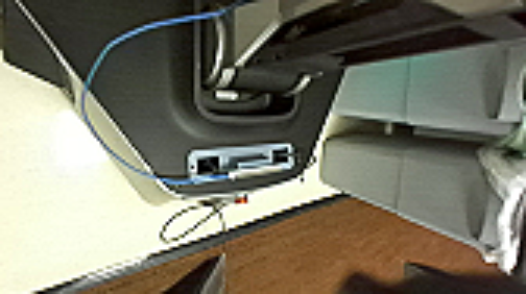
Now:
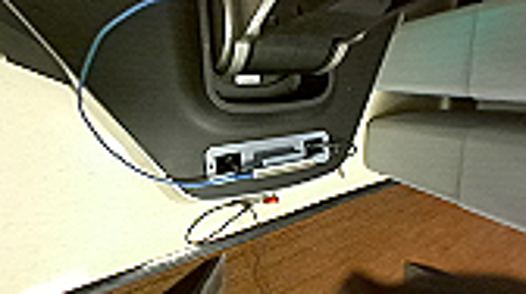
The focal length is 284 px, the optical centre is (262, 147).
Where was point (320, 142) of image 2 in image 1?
[286, 152]
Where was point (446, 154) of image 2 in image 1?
[387, 170]
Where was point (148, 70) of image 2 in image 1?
[145, 81]
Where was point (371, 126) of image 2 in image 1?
[327, 145]
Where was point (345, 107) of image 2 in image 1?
[307, 124]
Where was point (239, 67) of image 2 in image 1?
[224, 85]
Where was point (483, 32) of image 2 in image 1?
[416, 71]
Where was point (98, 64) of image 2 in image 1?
[103, 72]
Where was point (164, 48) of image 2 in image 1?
[160, 63]
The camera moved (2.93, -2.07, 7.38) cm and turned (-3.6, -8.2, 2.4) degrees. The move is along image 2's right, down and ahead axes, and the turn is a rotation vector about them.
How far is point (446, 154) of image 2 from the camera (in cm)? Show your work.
Same point in image 1: (387, 170)
Lens distortion: small
Corrected for the turn = (387, 170) rotated by (3.6, 8.2, -2.4) degrees = (439, 147)
Shift in x = 439 - 446 = -7 px, too small to triangulate
Estimated depth ≈ 79.9 cm
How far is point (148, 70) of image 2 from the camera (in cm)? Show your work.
Same point in image 1: (145, 81)
Lens distortion: small
Corrected for the turn = (145, 81) rotated by (3.6, 8.2, -2.4) degrees = (186, 70)
Shift in x = 186 - 148 = 38 px
Pixels from centre = 186 - 262 = -76 px
Depth = (focal length × move right - pixels from centre × move ahead) / shift = (284 × 2.93 - (-76) × 7.38) / 38 = (832.12 - (-560.88)) / 38 = 1393 / 38 = 36.7 cm
